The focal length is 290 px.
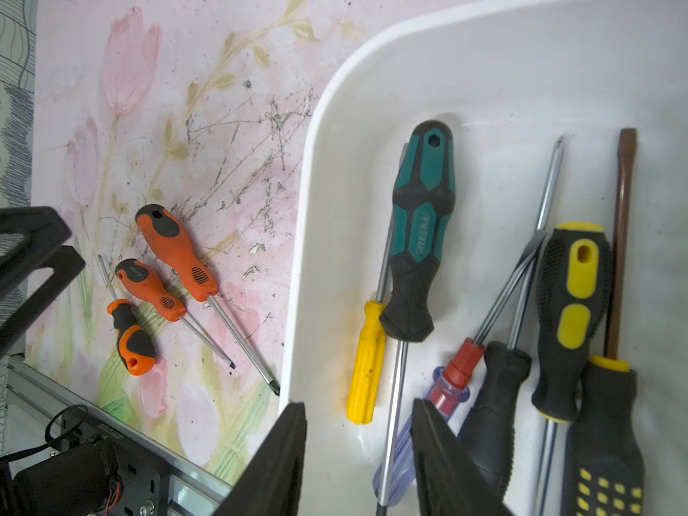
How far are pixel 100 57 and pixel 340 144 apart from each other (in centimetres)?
40.1

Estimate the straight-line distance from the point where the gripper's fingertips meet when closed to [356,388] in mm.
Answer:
83

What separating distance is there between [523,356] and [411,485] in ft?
0.350

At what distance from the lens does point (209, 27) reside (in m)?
0.269

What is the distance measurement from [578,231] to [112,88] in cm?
46.9

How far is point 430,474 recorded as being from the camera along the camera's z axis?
0.249 feet

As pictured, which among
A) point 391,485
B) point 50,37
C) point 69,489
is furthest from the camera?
point 50,37

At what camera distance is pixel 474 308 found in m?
0.160

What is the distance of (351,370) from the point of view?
0.188 meters

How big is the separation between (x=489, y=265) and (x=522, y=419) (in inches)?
3.02

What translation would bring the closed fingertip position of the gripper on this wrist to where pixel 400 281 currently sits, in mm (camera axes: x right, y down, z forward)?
(26, -37, 55)

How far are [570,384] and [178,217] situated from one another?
322mm

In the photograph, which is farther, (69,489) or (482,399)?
(69,489)

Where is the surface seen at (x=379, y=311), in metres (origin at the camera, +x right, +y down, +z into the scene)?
(0.022, 0.030, 0.174)

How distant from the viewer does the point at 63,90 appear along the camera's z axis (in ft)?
1.324

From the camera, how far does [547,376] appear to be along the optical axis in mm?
131

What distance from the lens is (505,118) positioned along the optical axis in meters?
0.152

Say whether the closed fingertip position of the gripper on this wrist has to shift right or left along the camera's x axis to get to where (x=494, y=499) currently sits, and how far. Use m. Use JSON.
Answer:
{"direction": "right", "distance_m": 0.026}

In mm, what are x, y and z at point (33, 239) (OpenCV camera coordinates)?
(-139, -8, 135)

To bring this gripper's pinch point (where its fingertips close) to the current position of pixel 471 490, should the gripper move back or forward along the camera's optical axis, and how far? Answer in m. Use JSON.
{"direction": "back", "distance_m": 0.036}

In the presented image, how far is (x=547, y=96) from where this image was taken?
136 millimetres

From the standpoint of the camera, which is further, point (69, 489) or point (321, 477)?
point (69, 489)

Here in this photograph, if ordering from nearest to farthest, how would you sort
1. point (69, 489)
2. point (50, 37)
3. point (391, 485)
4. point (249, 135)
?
point (391, 485), point (249, 135), point (69, 489), point (50, 37)

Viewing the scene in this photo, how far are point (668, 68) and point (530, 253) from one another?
0.263ft

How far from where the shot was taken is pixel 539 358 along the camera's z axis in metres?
0.137

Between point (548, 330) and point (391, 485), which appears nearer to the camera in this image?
point (548, 330)

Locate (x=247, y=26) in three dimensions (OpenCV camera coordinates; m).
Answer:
(-0.082, -0.184, 0.246)
